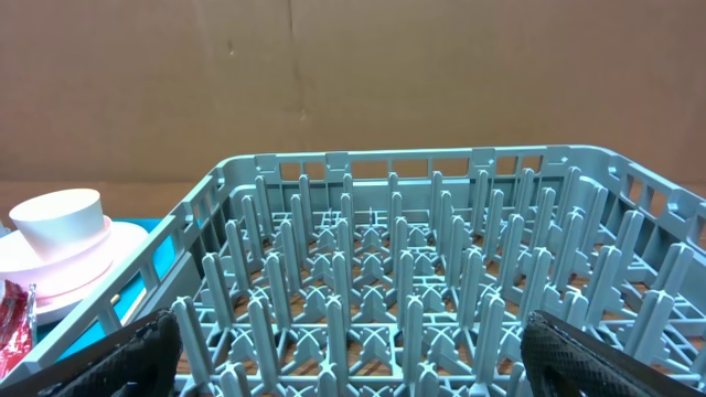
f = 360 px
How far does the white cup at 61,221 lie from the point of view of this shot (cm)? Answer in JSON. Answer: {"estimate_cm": 35.7}
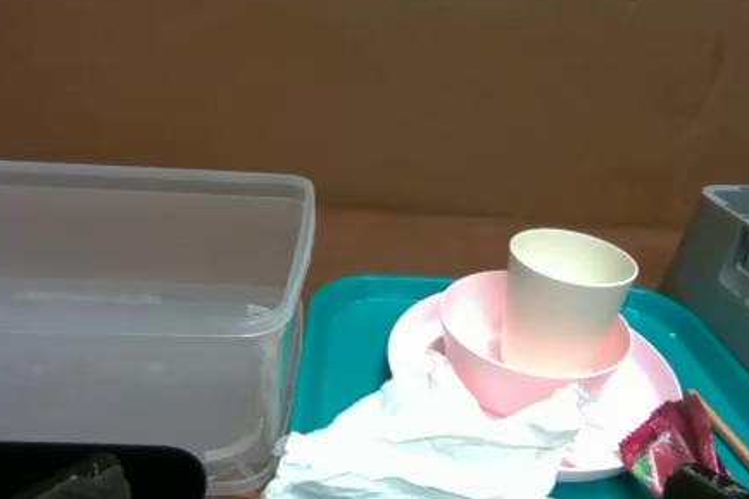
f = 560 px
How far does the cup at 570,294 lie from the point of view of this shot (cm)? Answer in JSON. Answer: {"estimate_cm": 31.1}
